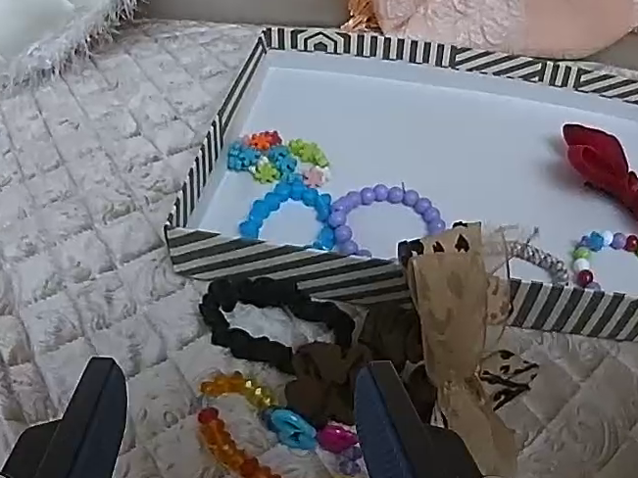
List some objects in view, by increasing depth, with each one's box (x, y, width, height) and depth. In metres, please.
1. beige bow scrunchie: [405, 222, 131, 254], 0.200 m
2. black scrunchie: [200, 277, 154, 96], 0.299 m
3. purple beaded bracelet: [327, 184, 119, 74], 0.338 m
4. blue beaded bracelet: [238, 173, 98, 78], 0.358 m

